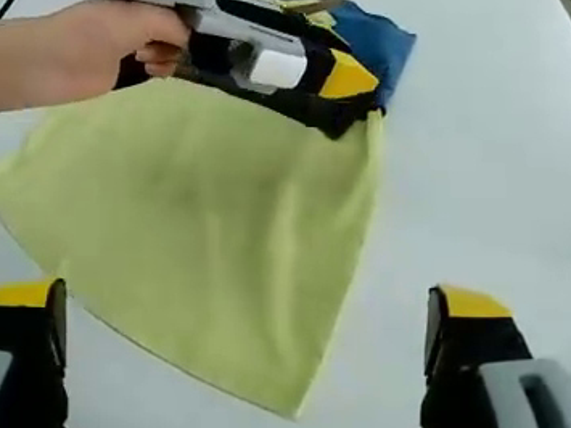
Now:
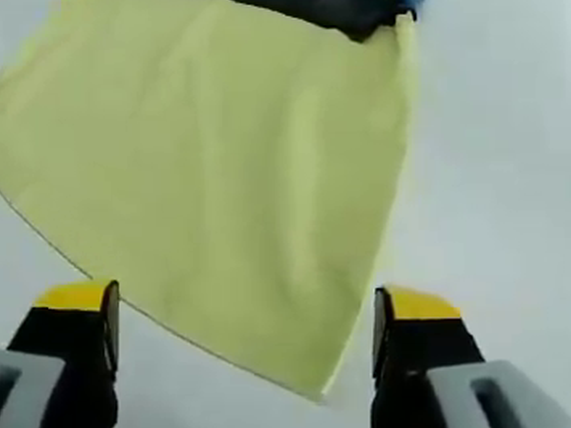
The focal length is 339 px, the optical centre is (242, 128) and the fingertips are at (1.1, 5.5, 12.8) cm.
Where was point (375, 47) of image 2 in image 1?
[348, 143]
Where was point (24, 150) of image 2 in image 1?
[56, 227]
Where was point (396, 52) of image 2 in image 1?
[365, 149]
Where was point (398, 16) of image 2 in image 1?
[369, 113]
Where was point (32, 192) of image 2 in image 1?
[67, 267]
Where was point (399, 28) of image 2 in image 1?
[370, 126]
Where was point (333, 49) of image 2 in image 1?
[313, 140]
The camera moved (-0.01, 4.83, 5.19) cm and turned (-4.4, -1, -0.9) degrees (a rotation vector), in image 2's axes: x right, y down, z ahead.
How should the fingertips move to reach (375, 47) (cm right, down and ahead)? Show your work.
In image 1: (348, 143)
Lens distortion: too large to triangulate
Depth ≈ 21.5 cm
Right of the camera ≈ 9.1 cm
Down from the camera ≈ -5.6 cm
From the fingertips = (right, down, depth) - fingertips = (9.1, -5.6, 21.5) - (1.1, 5.5, 12.8) = (8.0, -11.1, 8.7) cm
Between the fingers? no
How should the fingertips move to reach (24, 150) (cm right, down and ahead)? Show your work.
In image 1: (56, 227)
Lens distortion: too large to triangulate
Depth ≈ 20.6 cm
Right of the camera ≈ -15.5 cm
Down from the camera ≈ 1.6 cm
From the fingertips = (right, down, depth) - fingertips = (-15.5, 1.6, 20.6) - (1.1, 5.5, 12.8) = (-16.6, -3.9, 7.8) cm
Between the fingers? no
